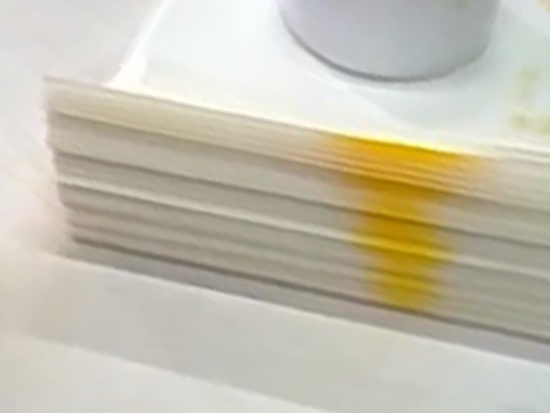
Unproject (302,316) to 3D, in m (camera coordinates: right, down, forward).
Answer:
(0.009, 0.036, 0.421)

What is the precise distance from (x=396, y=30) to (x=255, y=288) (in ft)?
0.364

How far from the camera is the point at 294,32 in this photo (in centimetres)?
48.9

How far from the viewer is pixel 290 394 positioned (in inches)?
15.75

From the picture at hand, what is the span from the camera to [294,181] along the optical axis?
15.63 inches

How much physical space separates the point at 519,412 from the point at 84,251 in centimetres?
15.1

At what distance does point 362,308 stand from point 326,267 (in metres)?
0.022

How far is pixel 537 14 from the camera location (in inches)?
20.26

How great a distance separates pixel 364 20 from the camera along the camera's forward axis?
468 mm

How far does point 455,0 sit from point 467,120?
0.046 m

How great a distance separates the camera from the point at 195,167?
15.88 inches

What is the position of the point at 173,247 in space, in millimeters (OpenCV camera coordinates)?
(-33, 13, 424)

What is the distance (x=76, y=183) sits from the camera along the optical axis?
1.358 ft

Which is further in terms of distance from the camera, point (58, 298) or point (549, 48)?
point (549, 48)

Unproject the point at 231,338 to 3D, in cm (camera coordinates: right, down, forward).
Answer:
(-1.4, 4.2, 41.2)

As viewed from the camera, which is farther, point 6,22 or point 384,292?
point 6,22

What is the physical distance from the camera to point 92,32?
0.513 metres

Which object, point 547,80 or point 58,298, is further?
point 547,80

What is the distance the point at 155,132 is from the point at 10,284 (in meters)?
0.072

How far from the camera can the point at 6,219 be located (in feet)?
1.449

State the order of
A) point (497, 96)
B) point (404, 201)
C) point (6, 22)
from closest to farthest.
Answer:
point (404, 201)
point (497, 96)
point (6, 22)

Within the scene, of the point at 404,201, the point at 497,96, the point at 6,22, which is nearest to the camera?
the point at 404,201

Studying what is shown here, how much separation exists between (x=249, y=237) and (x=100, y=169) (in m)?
0.052
